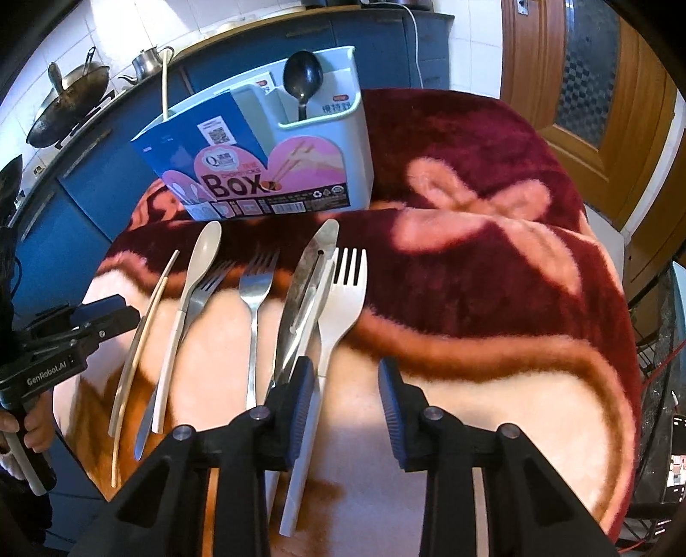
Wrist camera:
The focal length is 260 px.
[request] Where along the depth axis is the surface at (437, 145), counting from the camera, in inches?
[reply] I'd estimate 8.7 in.
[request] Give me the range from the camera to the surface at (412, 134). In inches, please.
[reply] 9.4 in.
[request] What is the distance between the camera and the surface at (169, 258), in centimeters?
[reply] That's 20.4 cm.
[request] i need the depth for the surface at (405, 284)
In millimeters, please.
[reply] Approximately 150 mm.
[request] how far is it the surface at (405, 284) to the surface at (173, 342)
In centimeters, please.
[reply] About 15.8 cm, straight-line.
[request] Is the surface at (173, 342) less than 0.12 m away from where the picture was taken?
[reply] no
